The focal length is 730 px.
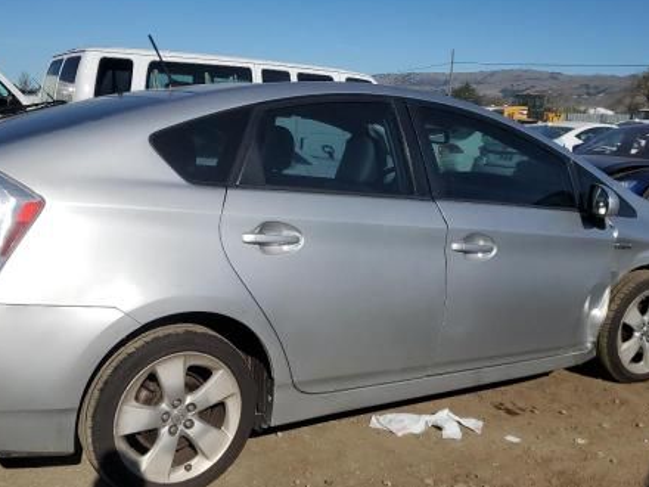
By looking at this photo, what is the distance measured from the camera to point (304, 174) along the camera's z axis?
3.00m

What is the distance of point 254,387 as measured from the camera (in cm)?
293

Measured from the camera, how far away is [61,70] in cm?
984

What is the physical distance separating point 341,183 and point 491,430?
1511mm

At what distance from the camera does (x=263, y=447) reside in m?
3.31

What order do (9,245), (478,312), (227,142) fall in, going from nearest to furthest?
1. (9,245)
2. (227,142)
3. (478,312)

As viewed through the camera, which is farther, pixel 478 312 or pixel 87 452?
pixel 478 312

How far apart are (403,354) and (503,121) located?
1.33 meters

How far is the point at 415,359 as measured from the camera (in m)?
3.29

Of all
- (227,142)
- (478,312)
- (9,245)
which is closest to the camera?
(9,245)

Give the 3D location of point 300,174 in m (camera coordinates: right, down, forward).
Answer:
(-0.10, -0.28, 2.99)

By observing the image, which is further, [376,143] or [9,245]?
[376,143]

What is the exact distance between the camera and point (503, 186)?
362 centimetres

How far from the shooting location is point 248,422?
294cm

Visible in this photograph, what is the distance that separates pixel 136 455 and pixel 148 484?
129 mm

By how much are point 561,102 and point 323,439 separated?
68.5 meters

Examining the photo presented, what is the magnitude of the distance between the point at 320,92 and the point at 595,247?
171cm

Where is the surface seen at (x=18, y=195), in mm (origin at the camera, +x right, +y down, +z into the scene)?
(-1015, -158, 2424)

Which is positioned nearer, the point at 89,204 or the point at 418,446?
the point at 89,204

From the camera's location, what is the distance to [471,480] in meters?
3.13

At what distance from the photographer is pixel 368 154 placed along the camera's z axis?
3216 millimetres

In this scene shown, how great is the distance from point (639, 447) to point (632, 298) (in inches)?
34.6

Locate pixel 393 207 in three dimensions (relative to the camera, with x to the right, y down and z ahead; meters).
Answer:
(0.29, -0.15, 3.15)
